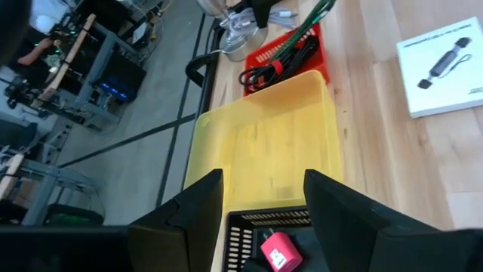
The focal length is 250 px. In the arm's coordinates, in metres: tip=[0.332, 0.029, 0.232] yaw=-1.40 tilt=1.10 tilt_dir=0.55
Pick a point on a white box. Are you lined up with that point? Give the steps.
White box: at (443, 90)
Spot straight below the gripper: (381, 260)
Offset right in the image ~ 0.123 m
Offset up in the image ~ 0.162 m
Image right, in the arm's axes = (cos(yaw), sin(yaw)) = (cos(-1.40), sin(-1.40)) = (0.170, -0.985)
Image up, in the arm's axes = (-sin(yaw), cos(yaw)) = (0.985, 0.170)
Move = offset right * image right + offset up * image up = 0.123 * (0.170, -0.985) + 0.162 * (0.985, 0.170) = (0.180, -0.094) m
Target = tip + move = (0.332, 0.029) + (0.180, -0.094) = (0.512, -0.065) m
Length of the move = sqrt(0.180**2 + (-0.094)**2) = 0.203 m
Lined up (within 0.02 m)? 0.203 >= 0.02, so no
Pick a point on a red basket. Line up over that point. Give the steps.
Red basket: at (259, 57)
Spot straight below the gripper: (381, 260)
Offset right in the image ~ -0.099 m
Offset up in the image ~ 0.367 m
Image right, in the arm's axes = (cos(yaw), sin(yaw)) = (cos(-1.40), sin(-1.40)) = (0.170, -0.985)
Image up, in the arm's axes = (-sin(yaw), cos(yaw)) = (0.985, 0.170)
Move = offset right * image right + offset up * image up = -0.099 * (0.170, -0.985) + 0.367 * (0.985, 0.170) = (0.345, 0.160) m
Target = tip + move = (0.332, 0.029) + (0.345, 0.160) = (0.677, 0.189) m
Length of the move = sqrt(0.345**2 + 0.160**2) = 0.380 m
Already lined up (within 0.02 m)? 0.380 >= 0.02, so no
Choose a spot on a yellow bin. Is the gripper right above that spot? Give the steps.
Yellow bin: at (266, 138)
Spot straight below the gripper: (381, 260)
Offset right in the image ~ -0.128 m
Offset up in the image ~ 0.212 m
Image right, in the arm's axes = (cos(yaw), sin(yaw)) = (cos(-1.40), sin(-1.40)) = (0.170, -0.985)
Image up, in the arm's axes = (-sin(yaw), cos(yaw)) = (0.985, 0.170)
Move = offset right * image right + offset up * image up = -0.128 * (0.170, -0.985) + 0.212 * (0.985, 0.170) = (0.187, 0.162) m
Target = tip + move = (0.332, 0.029) + (0.187, 0.162) = (0.519, 0.191) m
Length of the move = sqrt(0.187**2 + 0.162**2) = 0.247 m
Lined up (within 0.02 m)? 0.247 >= 0.02, so no
